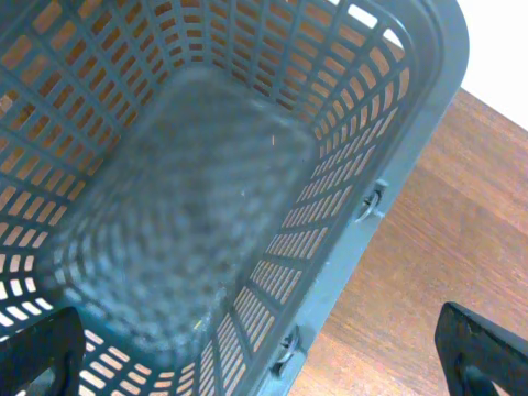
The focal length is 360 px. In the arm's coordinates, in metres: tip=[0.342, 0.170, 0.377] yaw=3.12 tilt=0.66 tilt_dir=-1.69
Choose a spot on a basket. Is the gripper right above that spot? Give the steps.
Basket: at (299, 88)
Going straight down, the gripper lands at: (238, 282)
Error right in the image ~ 0.066 m
Error up in the image ~ 0.230 m
Image right, in the arm's axes = (cos(yaw), sin(yaw)) = (cos(3.12), sin(3.12)) = (-1.000, 0.022)
Image up, in the arm's axes = (-sin(yaw), cos(yaw)) = (-0.022, -1.000)
Move = error right * image right + error up * image up = 0.066 * (-1.000, 0.022) + 0.230 * (-0.022, -1.000) = (-0.071, -0.229) m
Goal = tip + move = (0.342, 0.170) + (-0.071, -0.229) = (0.271, -0.059) m
Distance to move = sqrt((-0.071)**2 + (-0.229)**2) = 0.240 m
Lined up (within 0.02 m)? 0.240 >= 0.02, so no
